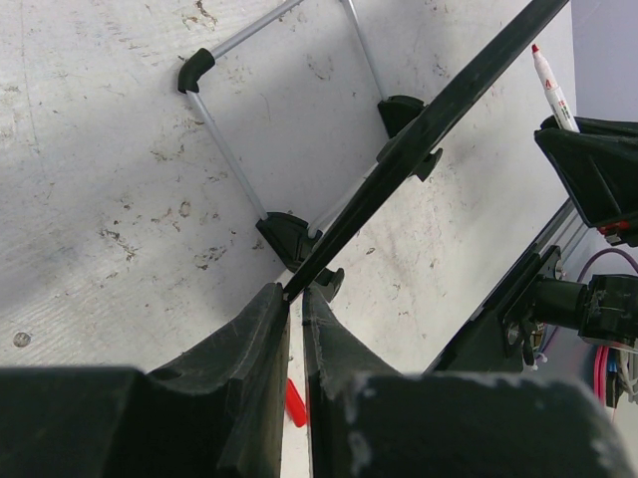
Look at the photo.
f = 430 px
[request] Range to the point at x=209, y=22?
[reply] Depth: 23.7 centimetres.
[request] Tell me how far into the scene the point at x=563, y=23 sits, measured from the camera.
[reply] The camera is 58.9 centimetres from the point at x=563, y=23.
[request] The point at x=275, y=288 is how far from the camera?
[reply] I'd say 13.7 centimetres.
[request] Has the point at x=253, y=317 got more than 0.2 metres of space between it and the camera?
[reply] No.
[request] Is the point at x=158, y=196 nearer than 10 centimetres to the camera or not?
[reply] No.
